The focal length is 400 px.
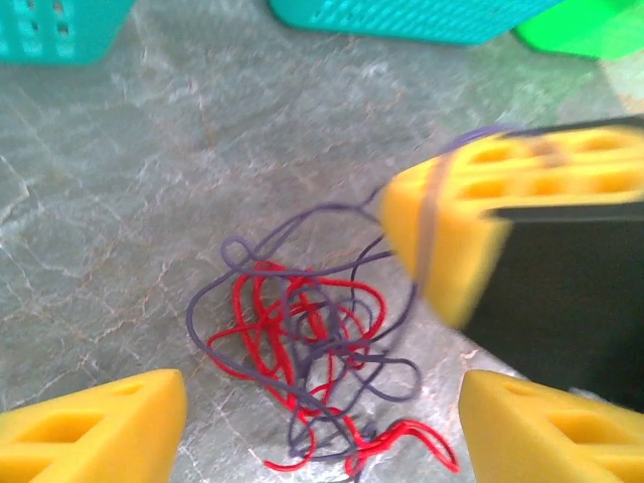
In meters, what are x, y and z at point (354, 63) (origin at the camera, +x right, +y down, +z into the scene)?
(0.025, -0.116, 0.257)

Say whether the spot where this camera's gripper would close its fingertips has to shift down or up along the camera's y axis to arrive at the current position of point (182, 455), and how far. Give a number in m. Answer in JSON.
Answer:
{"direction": "down", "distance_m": 0.045}

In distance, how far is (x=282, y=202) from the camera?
7.87 inches

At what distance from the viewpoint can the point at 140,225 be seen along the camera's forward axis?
0.17 m

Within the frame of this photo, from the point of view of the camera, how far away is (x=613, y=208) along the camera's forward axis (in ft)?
0.24

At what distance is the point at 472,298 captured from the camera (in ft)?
0.31

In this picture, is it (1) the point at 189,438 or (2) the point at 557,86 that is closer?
(1) the point at 189,438

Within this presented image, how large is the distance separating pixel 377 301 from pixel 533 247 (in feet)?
0.44

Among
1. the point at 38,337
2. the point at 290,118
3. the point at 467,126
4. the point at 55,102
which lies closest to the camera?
the point at 38,337

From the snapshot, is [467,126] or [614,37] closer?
[467,126]

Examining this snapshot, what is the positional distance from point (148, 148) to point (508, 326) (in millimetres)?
160

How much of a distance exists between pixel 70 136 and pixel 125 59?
4.8cm

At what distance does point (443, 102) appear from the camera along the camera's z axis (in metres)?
0.29

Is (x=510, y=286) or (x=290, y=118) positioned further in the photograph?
(x=290, y=118)

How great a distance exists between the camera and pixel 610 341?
8.3cm

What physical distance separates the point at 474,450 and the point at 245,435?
101 mm

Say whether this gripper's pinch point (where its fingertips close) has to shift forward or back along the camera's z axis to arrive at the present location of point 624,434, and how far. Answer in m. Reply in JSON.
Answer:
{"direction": "back", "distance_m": 0.029}

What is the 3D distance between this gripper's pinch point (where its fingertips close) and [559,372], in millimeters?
57

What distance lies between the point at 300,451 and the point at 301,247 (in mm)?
91

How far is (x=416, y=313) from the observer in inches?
8.56

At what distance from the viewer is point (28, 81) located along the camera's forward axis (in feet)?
0.53

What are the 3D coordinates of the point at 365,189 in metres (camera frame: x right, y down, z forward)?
(0.028, -0.030, 0.228)

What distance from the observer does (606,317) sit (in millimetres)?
81

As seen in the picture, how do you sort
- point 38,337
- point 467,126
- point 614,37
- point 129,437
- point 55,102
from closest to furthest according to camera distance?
point 129,437
point 38,337
point 55,102
point 467,126
point 614,37

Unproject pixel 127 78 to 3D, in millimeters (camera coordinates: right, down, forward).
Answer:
(-88, -76, 182)

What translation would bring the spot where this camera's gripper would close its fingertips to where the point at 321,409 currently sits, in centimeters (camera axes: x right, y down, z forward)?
(0.1, 3.8, 8.0)

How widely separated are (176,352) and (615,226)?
5.79 inches
